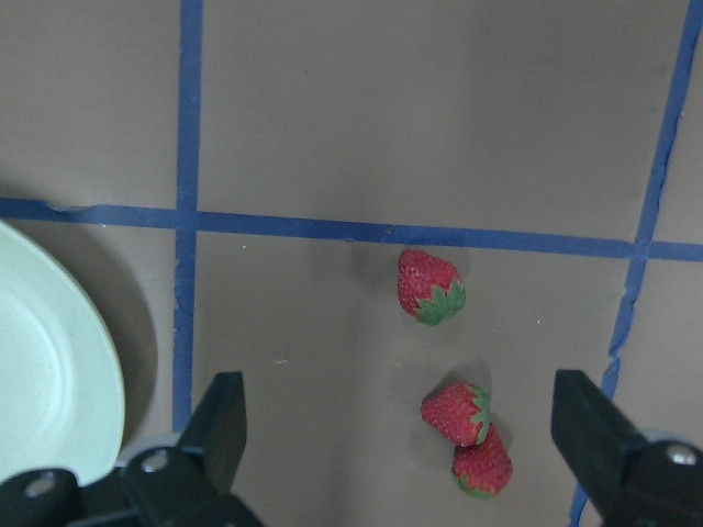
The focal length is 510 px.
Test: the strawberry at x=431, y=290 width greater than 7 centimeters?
nope
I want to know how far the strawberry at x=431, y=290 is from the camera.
24.2 centimeters
